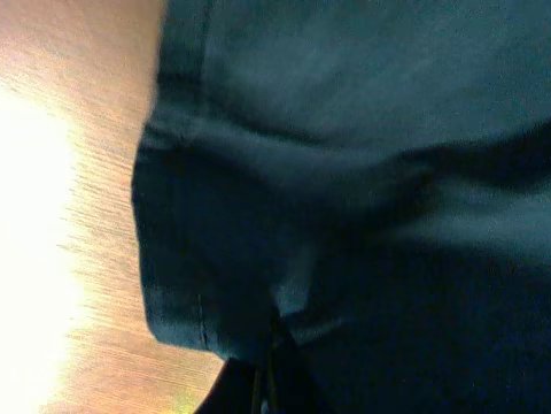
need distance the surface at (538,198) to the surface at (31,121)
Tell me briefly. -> 7.3 inches
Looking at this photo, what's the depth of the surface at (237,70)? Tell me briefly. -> About 4.5 inches.
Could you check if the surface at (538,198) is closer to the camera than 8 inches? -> Yes
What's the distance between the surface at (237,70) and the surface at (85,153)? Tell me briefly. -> ~2.3 inches
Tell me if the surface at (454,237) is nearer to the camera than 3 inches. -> No
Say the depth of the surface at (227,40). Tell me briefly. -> 4.3 inches, roughly.
